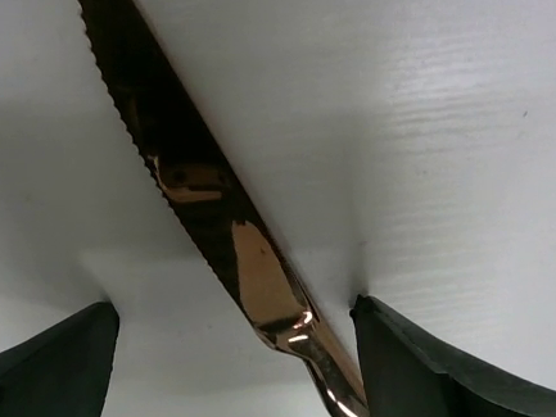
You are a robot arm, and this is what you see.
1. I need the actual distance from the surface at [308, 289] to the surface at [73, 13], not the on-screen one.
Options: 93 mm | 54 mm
93 mm
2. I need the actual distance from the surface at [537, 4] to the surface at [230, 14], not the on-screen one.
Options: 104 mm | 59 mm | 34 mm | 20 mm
59 mm
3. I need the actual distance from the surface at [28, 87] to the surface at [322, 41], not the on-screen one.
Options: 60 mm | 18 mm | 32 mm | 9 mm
60 mm
